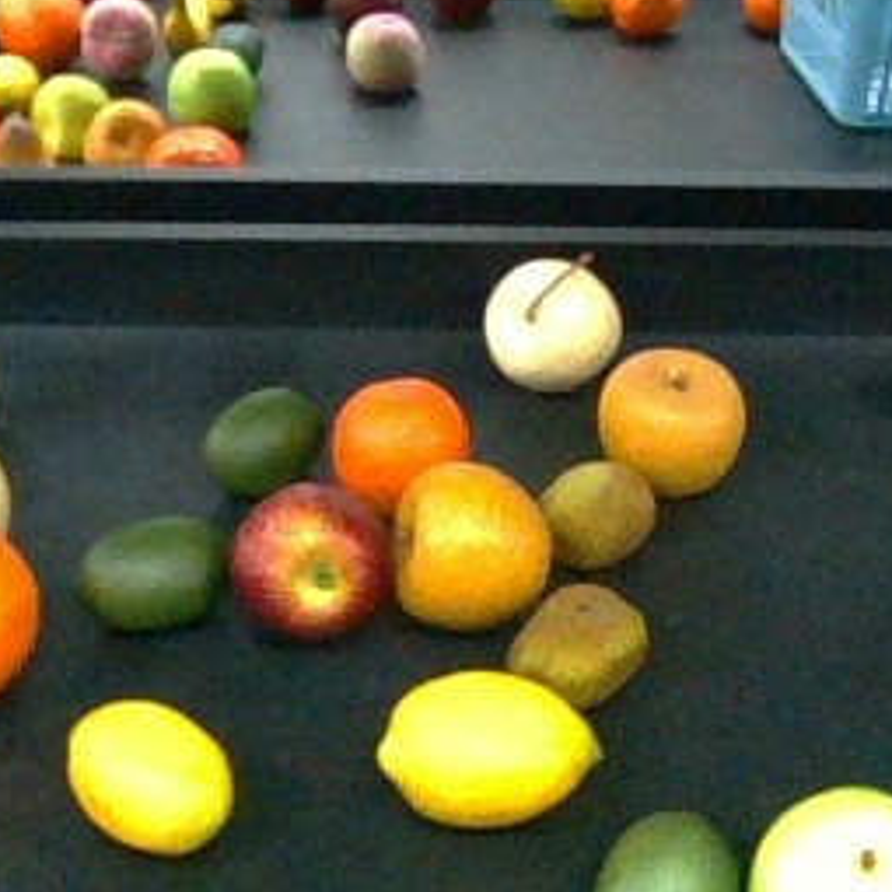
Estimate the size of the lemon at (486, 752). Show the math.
Physical span: about 7.6 cm
Edge pixels: (420, 686), (544, 810)
Span in the image = sqrt((544 - 420)^2 + (810 - 686)^2) = 175 px
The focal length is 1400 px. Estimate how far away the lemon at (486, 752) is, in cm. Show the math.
Distance = focal length * physical span / span in the image = 1400 * 7.6 / 175 = 60.8 cm
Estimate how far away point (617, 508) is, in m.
0.769
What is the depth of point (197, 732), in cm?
62.1
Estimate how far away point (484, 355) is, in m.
0.999
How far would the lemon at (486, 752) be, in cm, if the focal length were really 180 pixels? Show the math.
Distance = focal length * physical span / span in the image = 180 * 7.6 / 175 = 7.8 cm
